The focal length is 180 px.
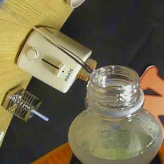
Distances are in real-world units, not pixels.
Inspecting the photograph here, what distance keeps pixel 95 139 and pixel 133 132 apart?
0.073 feet

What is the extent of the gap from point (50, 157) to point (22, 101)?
438 mm

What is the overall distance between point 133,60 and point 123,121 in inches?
24.05

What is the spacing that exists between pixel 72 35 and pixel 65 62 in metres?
0.304

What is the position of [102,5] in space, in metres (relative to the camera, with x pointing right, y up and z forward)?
(0.069, 0.335, 0.632)

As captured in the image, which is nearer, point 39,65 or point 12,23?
point 12,23

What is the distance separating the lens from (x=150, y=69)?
2.195 feet

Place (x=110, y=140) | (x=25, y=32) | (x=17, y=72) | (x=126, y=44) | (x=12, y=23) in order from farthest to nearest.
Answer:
(x=126, y=44)
(x=17, y=72)
(x=25, y=32)
(x=12, y=23)
(x=110, y=140)

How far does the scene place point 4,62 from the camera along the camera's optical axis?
1.263 feet

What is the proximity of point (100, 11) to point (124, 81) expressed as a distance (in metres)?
0.630

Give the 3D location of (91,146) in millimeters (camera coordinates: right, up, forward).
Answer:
(4, -44, 102)

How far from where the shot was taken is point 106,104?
90 mm

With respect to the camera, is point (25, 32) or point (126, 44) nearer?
point (25, 32)

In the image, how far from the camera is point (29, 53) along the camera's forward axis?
1.267 feet

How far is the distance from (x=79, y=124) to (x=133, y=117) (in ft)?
0.111

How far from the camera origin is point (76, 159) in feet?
0.376

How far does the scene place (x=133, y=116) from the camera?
95 millimetres

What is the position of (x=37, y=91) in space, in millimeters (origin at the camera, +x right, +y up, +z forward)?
(-179, -44, 700)

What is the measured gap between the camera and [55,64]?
1.294 feet

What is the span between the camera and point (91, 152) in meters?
0.102

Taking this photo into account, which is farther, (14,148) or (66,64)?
(14,148)

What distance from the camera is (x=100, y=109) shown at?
92 millimetres

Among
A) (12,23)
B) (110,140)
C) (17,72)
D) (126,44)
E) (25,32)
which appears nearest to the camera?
(110,140)
